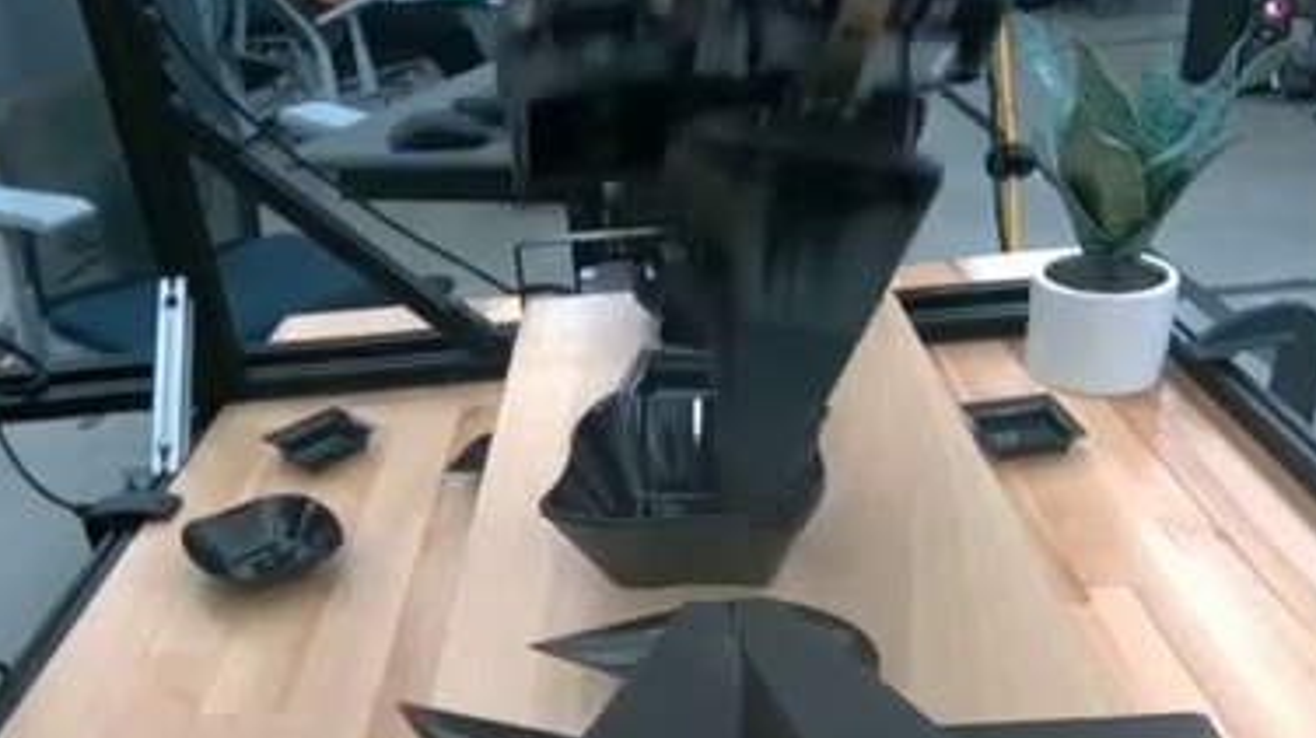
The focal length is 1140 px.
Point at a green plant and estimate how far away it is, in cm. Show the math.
Pixel: (1121, 148)
Opposite edges: (1127, 276), (1149, 67)
Span in pixels = √((1149 − 1127)² + (276 − 67)²) = 210 px
True span ≈ 13.4 cm
Distance from the camera = focal length × true span ÷ span in pixels = 1140 × 13.4 ÷ 210 = 72.7 cm
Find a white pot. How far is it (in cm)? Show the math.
Pixel: (1100, 330)
Opposite edges: (1030, 325), (1170, 325)
Span in pixels = 1170 − 1030 = 140 px
True span ≈ 9.0 cm
Distance from the camera = focal length × true span ÷ span in pixels = 1140 × 9.0 ÷ 140 = 73.3 cm
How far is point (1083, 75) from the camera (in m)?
0.708
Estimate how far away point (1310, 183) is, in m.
3.597
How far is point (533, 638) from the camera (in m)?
0.358
